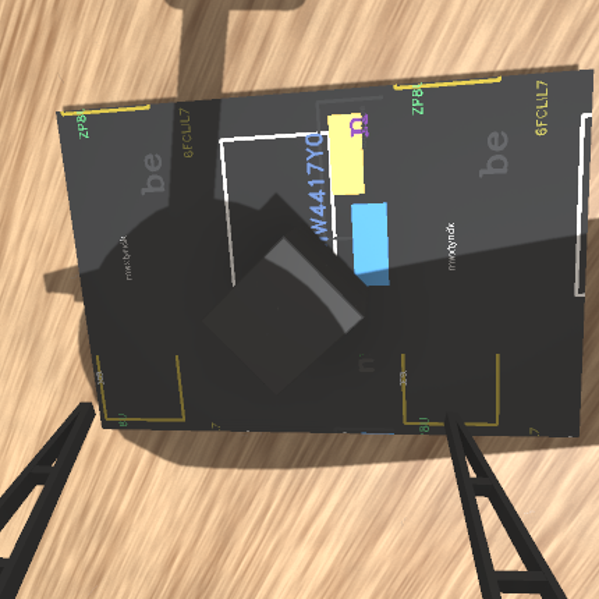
the book seen at (x=392, y=204) lateral side relative to the gripper	right
lens-to-book seen at (x=392, y=204) distance (meters)	0.196
axial distance tip to the surface at (x=244, y=117) (meters)	0.103
